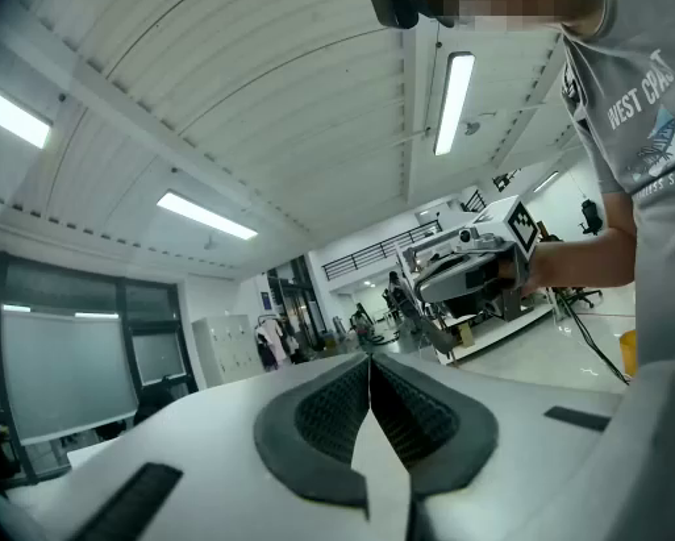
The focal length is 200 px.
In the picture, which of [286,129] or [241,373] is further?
[241,373]

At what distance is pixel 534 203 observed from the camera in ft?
14.50

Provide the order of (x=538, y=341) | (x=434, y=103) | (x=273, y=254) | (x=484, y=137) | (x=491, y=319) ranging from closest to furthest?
(x=434, y=103) < (x=538, y=341) < (x=484, y=137) < (x=491, y=319) < (x=273, y=254)

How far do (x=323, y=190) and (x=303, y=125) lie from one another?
1106 mm

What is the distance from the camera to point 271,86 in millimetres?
1137

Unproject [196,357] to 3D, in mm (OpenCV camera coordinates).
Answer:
(-2225, 1362, 2755)

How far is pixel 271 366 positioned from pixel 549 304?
5260 mm

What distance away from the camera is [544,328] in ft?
6.34

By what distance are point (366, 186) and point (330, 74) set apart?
5.878ft

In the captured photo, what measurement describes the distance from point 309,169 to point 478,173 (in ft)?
10.29

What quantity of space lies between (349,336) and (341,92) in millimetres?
5536

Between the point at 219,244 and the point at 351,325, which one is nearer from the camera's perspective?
the point at 219,244

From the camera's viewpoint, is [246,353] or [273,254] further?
[273,254]

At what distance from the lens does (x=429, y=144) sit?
7.052 ft

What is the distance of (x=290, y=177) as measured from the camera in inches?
87.31

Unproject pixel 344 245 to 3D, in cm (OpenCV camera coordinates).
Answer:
(18.2, -72.4, 572.4)

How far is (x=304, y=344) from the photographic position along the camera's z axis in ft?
16.79

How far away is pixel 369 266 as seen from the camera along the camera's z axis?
209.95 inches

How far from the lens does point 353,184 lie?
107.10 inches

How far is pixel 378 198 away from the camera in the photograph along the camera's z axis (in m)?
3.29

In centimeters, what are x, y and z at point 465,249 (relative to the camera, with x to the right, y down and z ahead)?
(19.0, -3.0, 25.9)

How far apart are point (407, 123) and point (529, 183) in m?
5.71

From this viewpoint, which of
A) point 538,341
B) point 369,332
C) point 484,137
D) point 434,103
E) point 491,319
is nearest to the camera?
point 434,103
